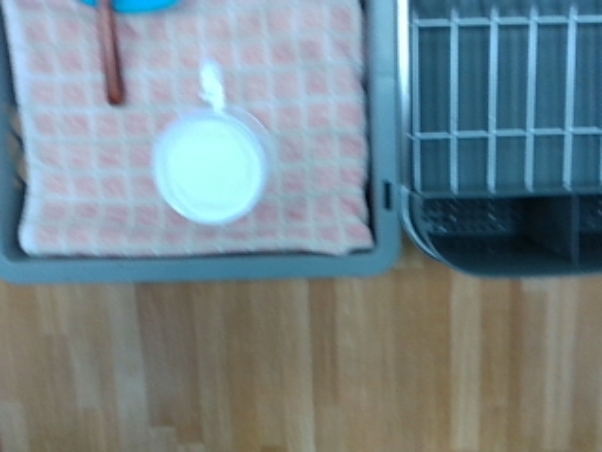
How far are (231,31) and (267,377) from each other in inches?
12.66

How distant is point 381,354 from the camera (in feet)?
1.82

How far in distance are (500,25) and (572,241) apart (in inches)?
7.42

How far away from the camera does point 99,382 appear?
564mm

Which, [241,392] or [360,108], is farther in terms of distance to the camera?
[241,392]

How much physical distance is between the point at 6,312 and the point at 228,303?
0.681 ft

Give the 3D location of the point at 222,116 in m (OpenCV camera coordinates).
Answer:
(-0.046, -0.065, 0.343)

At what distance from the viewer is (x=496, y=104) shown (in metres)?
0.47

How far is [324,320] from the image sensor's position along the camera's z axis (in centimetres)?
54.8

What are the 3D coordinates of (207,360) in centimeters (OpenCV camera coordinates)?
(-9.0, 12.9, 55.8)

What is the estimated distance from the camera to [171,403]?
56.7cm

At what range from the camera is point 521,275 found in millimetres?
375

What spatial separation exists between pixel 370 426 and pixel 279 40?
374 millimetres

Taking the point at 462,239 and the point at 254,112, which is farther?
the point at 462,239

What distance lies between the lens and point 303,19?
40.8 cm

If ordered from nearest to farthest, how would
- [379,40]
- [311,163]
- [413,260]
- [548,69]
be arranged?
[379,40] < [311,163] < [548,69] < [413,260]

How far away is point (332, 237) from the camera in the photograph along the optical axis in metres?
0.41

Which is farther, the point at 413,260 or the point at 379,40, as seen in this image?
the point at 413,260

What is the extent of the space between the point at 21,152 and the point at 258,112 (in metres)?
0.18

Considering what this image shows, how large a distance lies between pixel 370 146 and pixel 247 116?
3.57 inches

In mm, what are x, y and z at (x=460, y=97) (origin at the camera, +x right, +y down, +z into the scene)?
(131, -106, 474)

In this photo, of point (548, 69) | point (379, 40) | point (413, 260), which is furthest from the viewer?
point (413, 260)

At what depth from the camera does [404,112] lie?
1.287 feet
